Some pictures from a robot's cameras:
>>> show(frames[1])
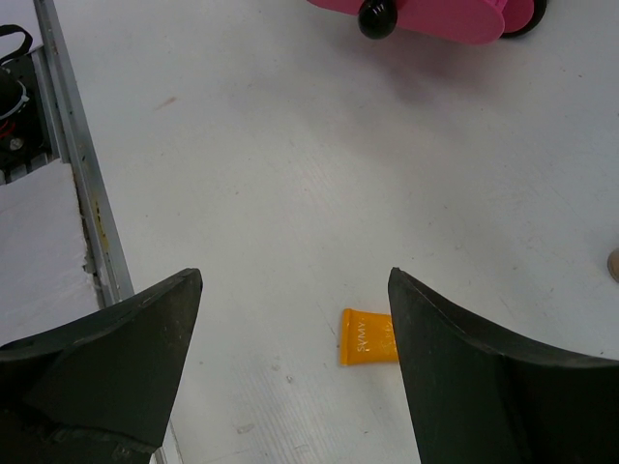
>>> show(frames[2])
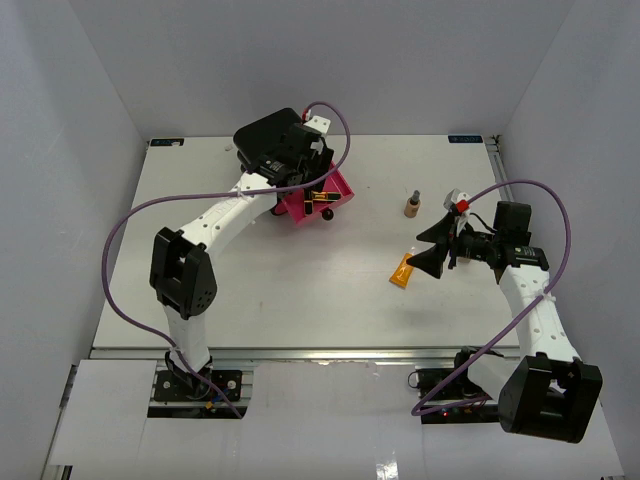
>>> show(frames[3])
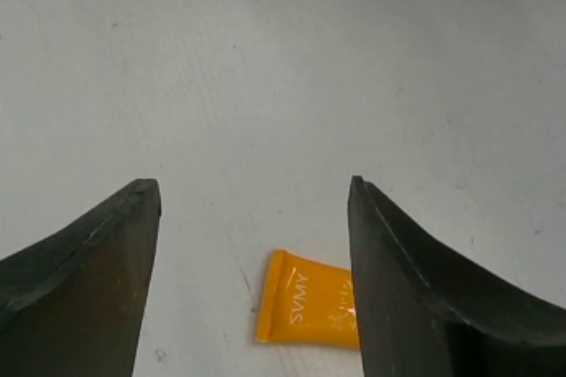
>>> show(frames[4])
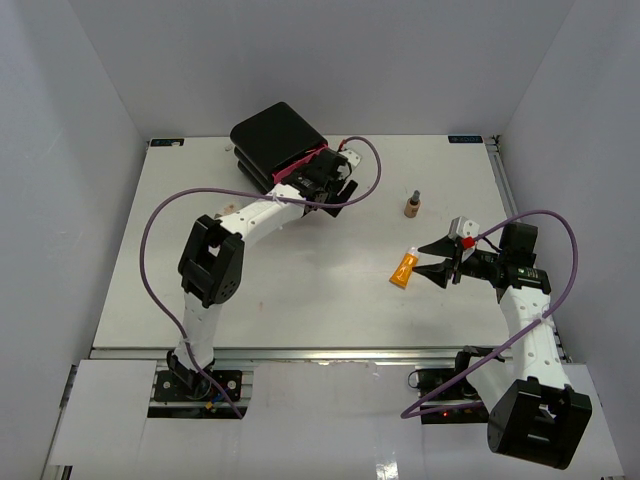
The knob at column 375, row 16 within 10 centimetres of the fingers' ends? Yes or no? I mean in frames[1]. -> no
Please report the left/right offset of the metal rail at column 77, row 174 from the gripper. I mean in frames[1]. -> 27.7 centimetres to the left
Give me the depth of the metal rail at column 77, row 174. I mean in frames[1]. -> about 45.5 centimetres
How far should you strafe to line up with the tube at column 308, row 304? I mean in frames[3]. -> 2.0 centimetres to the right
